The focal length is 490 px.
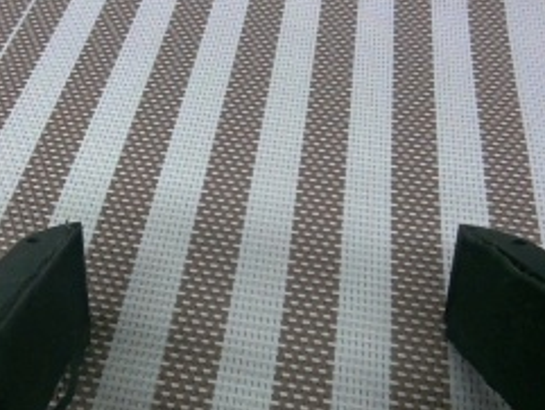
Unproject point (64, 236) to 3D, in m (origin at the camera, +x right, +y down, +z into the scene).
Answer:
(-0.035, 0.005, 0.079)

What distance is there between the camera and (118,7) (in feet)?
0.501

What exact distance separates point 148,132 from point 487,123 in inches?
3.55

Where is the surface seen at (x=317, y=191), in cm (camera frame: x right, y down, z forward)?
(1.1, -0.3, 12.2)

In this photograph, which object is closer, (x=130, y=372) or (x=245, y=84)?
(x=130, y=372)

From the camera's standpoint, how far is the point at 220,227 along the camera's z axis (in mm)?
114

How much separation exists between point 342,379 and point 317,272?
23mm

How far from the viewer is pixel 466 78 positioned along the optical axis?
0.480 ft

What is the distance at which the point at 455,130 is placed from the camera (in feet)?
0.444

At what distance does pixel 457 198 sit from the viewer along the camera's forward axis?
0.407 feet

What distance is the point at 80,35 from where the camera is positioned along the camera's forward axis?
14.6cm

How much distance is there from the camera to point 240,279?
0.108 m

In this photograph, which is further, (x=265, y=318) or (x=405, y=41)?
(x=405, y=41)

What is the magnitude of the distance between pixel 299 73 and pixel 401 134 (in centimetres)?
3.3

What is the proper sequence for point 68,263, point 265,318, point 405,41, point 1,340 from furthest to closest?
point 405,41, point 265,318, point 68,263, point 1,340

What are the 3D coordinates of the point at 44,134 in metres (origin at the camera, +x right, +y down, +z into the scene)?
(-0.060, -0.019, 0.125)

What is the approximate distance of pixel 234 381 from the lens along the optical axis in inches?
3.79

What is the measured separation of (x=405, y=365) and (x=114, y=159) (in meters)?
0.083

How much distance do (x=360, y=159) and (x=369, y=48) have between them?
4.2 cm

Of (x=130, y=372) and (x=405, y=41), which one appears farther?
(x=405, y=41)

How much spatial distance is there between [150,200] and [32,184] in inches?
1.18

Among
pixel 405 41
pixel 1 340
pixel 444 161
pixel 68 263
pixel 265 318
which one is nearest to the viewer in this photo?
pixel 1 340

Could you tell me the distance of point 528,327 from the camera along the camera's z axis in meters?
0.072
